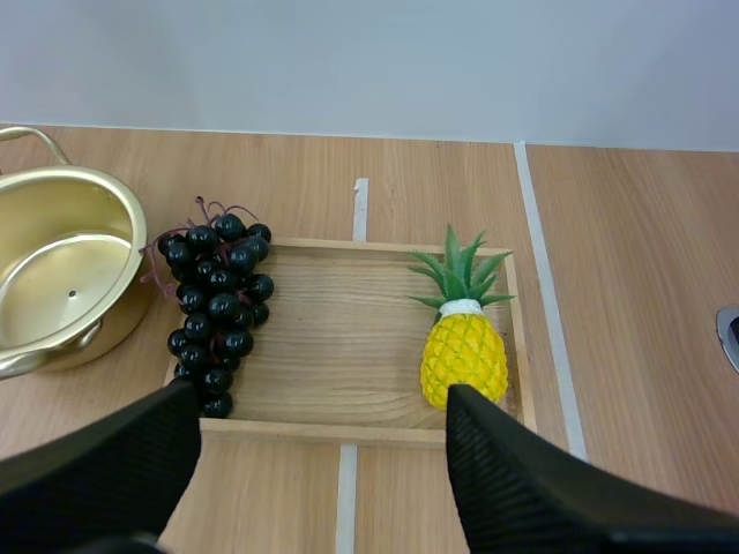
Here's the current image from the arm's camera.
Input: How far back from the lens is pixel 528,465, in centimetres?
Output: Roughly 7.2 cm.
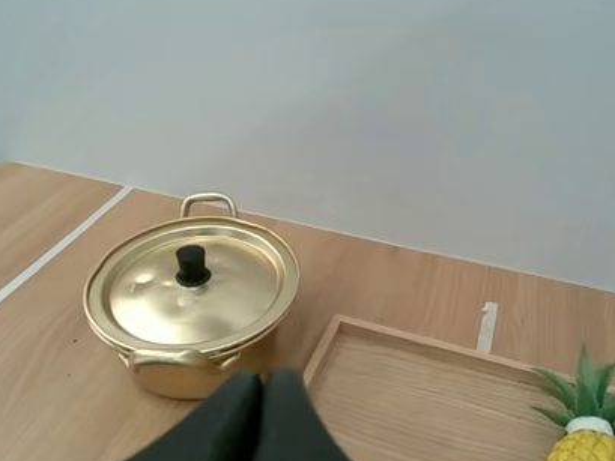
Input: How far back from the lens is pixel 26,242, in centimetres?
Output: Roughly 64.5 cm.
